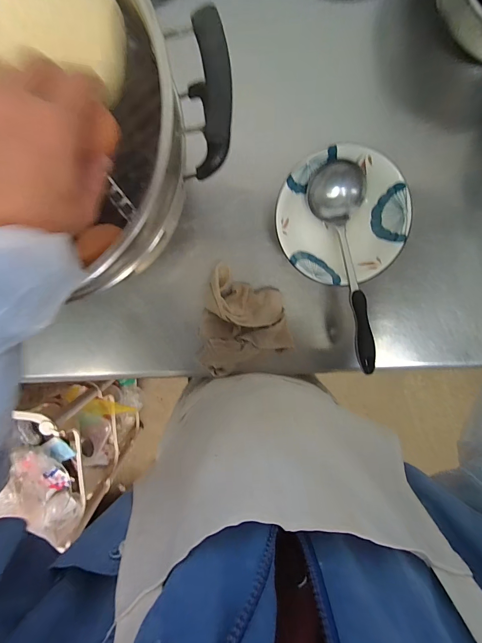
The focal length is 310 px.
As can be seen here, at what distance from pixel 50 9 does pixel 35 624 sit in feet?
1.438

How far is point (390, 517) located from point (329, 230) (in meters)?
0.421

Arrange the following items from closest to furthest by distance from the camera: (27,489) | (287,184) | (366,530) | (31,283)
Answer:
(31,283)
(366,530)
(287,184)
(27,489)

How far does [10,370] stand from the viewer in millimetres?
195

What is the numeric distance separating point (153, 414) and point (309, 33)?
1328 mm

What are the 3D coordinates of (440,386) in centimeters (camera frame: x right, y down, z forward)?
(86.6, 28.0, 135.4)

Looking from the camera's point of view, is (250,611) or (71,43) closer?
(250,611)

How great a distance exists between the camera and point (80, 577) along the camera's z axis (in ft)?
0.686

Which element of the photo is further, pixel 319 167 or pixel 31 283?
pixel 319 167

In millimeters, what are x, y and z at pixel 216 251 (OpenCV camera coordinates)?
(-43, -124, 552)

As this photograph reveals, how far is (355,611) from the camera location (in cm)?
16.7

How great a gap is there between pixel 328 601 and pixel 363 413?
4.680 ft

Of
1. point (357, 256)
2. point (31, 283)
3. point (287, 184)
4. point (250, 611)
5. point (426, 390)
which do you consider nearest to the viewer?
point (250, 611)

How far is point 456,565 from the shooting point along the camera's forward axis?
0.667ft

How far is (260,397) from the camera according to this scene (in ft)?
1.157

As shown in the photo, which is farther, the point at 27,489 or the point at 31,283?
the point at 27,489

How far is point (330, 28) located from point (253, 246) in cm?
43.9

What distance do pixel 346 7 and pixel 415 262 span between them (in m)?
0.468

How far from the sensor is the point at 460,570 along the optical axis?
0.652 feet

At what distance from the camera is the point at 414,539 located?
21.5cm

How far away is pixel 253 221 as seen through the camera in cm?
54.0

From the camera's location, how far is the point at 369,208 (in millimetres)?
517

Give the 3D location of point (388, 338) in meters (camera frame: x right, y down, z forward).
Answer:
(0.272, 0.032, 0.576)
